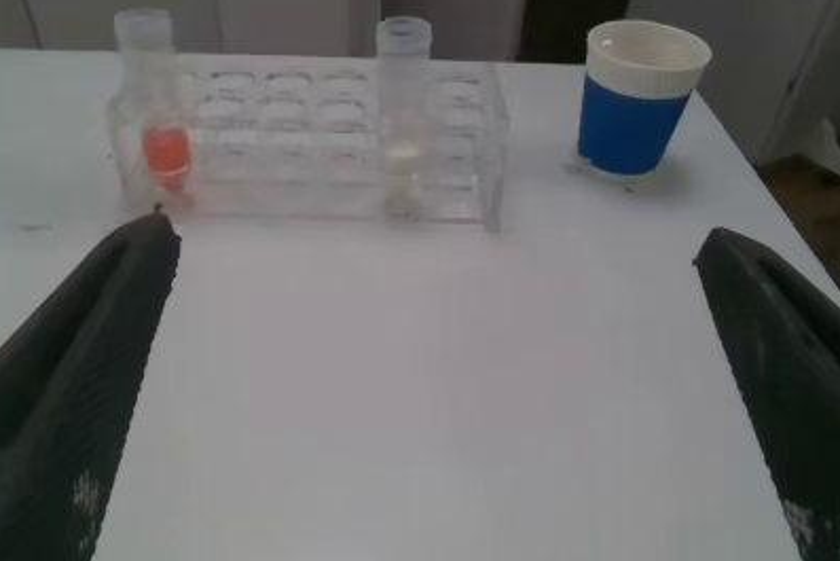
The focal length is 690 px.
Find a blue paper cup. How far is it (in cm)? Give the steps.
Location: (642, 117)
Edges: (590, 168), (659, 25)
Span in the image = √((659 − 590)² + (168 − 25)²) = 159 px
Physical span ≈ 10.5 cm
Distance from the camera = focal length × physical span ÷ span in the image = 690 × 10.5 ÷ 159 = 45.6 cm
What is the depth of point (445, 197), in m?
0.436
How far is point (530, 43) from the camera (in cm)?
229.8
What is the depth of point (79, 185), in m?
0.469
